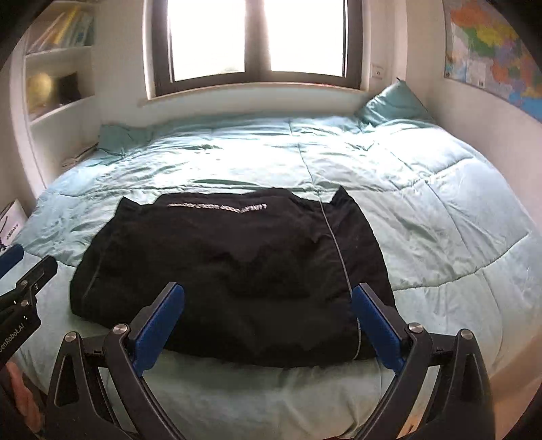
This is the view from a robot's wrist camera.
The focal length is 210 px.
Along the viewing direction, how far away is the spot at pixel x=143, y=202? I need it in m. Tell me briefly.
The distance between the lens and the spot at pixel x=143, y=202 is 0.511 m.

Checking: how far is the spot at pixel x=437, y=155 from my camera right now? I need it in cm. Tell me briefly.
In this image, the depth of the spot at pixel x=437, y=155 is roughly 53.8 cm.

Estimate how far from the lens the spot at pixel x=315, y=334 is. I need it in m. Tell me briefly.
In camera coordinates, the spot at pixel x=315, y=334 has a depth of 0.209 m.

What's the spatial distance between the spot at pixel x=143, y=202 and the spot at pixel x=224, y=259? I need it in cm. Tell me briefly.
Straight-line distance, the spot at pixel x=143, y=202 to the spot at pixel x=224, y=259: 40.7 cm.

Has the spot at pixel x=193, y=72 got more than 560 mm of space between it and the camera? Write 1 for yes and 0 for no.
1

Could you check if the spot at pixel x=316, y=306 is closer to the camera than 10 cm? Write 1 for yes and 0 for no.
0

